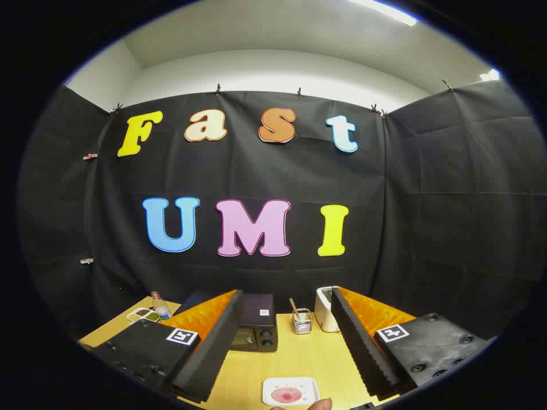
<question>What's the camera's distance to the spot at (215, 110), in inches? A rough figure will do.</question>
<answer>Close to 31 inches.</answer>
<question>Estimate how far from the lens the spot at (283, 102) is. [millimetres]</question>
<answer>About 783 millimetres from the camera.</answer>
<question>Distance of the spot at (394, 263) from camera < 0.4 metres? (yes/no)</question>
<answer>No</answer>
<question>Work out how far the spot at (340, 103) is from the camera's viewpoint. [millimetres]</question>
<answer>About 773 millimetres from the camera.</answer>
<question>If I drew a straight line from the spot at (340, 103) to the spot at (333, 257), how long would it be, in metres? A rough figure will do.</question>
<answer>The distance is about 0.90 metres.</answer>
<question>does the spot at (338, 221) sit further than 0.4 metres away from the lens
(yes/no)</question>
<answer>Yes</answer>
